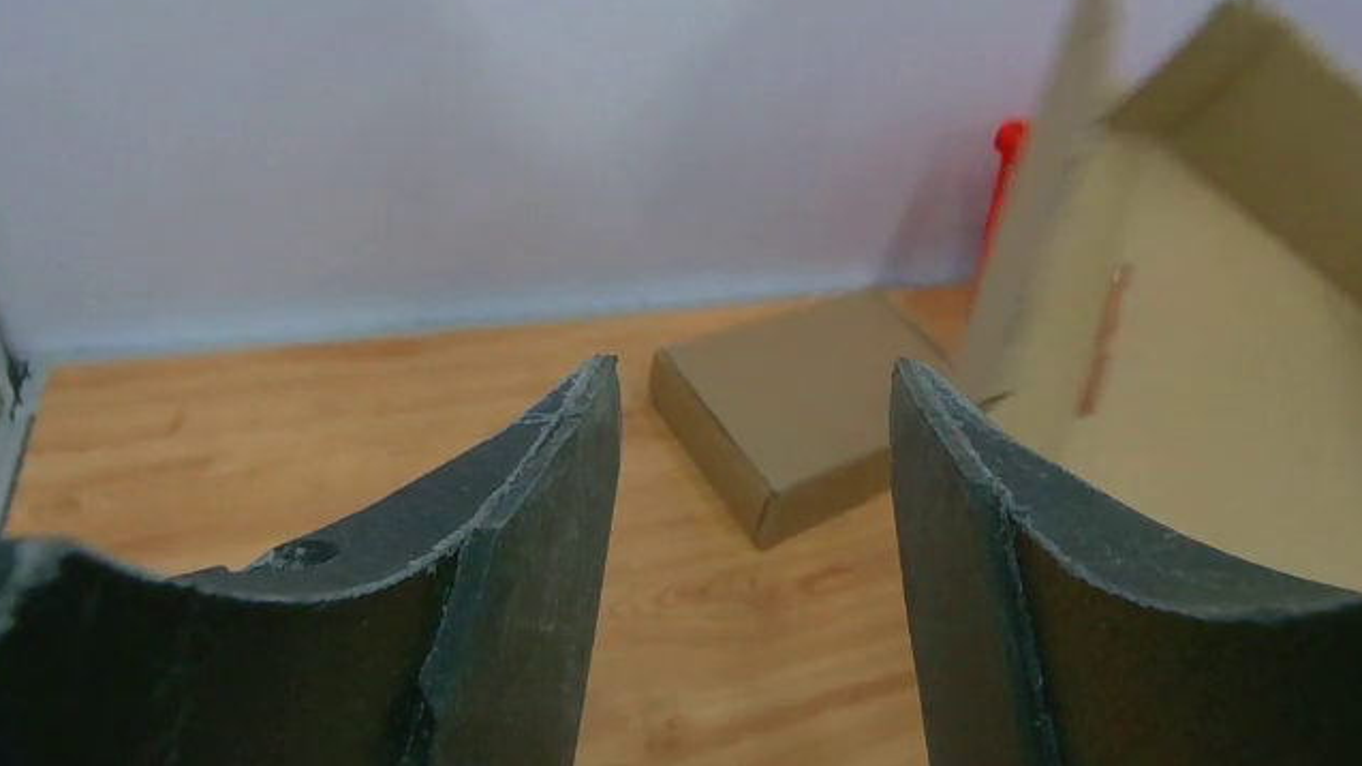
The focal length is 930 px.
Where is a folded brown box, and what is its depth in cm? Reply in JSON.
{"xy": [805, 420], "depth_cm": 79.6}
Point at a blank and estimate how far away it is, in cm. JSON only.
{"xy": [1249, 362], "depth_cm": 31.9}
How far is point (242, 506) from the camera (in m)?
0.695
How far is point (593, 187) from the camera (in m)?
0.886
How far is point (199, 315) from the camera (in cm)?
81.8
